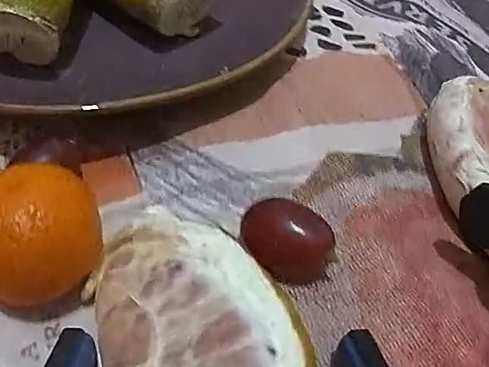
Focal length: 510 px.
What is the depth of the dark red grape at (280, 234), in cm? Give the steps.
Physical span ~ 2.7 cm
Edge pixels: (246, 209), (327, 268)
Span in the image = sqrt((327 - 246)**2 + (268 - 209)**2) = 100 px
Distance = focal length * physical span / span in the image = 510 * 2.7 / 100 = 13.8 cm
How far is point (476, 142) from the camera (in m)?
0.159
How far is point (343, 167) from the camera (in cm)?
16.7
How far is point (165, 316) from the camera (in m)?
0.111
